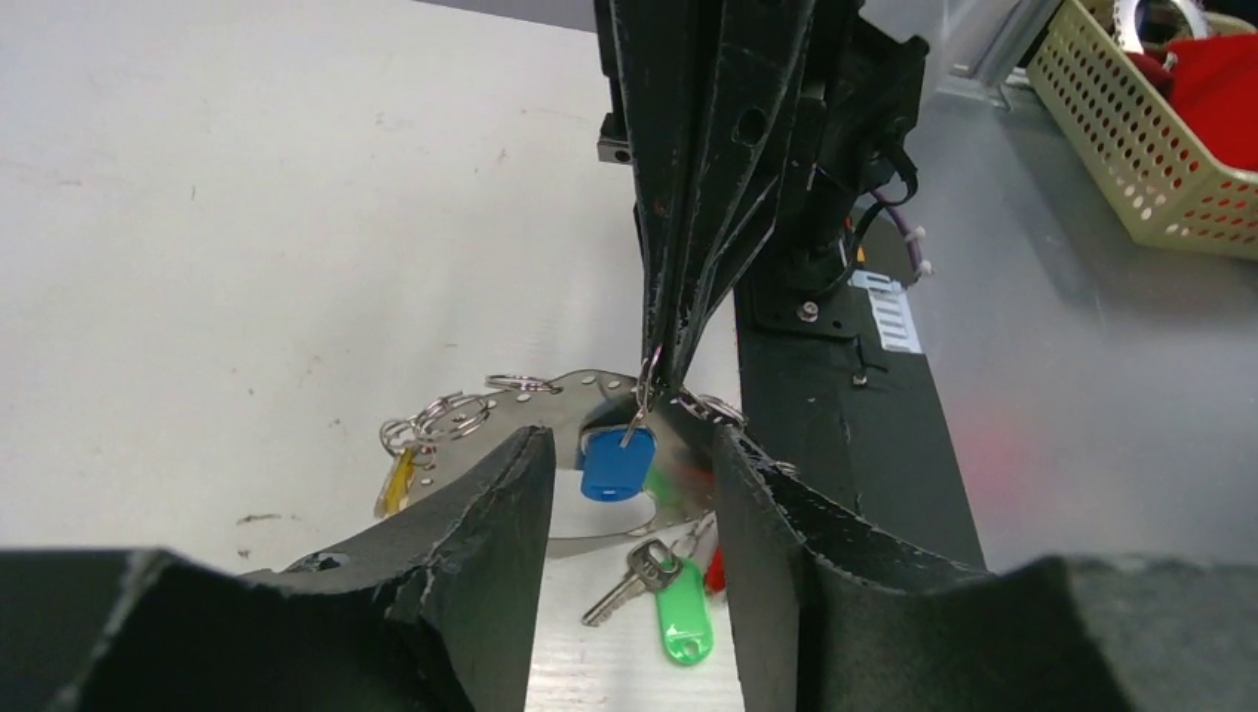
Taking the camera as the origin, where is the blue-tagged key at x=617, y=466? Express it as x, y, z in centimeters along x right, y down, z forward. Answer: [-0.7, 3.4, 21.1]
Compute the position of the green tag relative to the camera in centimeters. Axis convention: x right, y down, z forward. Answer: [2.1, 11.0, 29.9]
